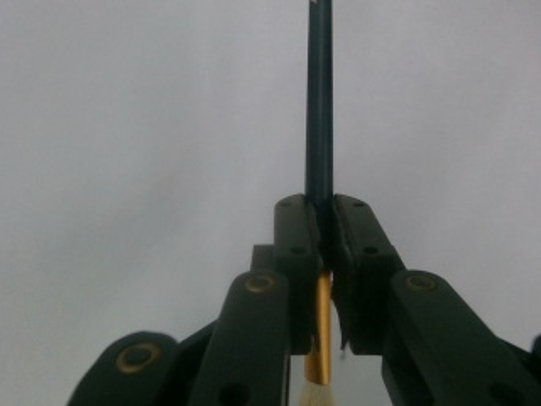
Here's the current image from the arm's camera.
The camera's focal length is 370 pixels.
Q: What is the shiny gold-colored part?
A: A paintbrush's metal ferrule
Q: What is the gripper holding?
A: The gripper is holding a paintbrush.
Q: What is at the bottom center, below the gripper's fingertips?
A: Pale brush bristles
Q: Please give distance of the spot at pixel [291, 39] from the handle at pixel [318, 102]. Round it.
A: 10 centimeters
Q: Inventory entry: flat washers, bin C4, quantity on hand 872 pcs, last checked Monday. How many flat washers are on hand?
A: There are 872 pcs of flat washers on hand.
